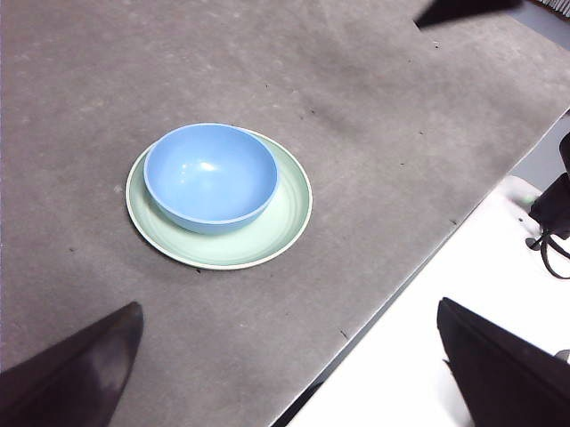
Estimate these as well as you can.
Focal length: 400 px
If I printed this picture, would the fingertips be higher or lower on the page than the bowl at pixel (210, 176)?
lower
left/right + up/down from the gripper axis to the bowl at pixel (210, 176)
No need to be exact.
10 cm left, then 5 cm down
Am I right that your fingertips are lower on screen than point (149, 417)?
no
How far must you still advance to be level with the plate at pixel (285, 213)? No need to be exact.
33 cm
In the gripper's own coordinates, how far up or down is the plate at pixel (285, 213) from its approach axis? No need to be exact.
9 cm down
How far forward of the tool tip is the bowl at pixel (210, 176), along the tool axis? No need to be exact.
35 cm
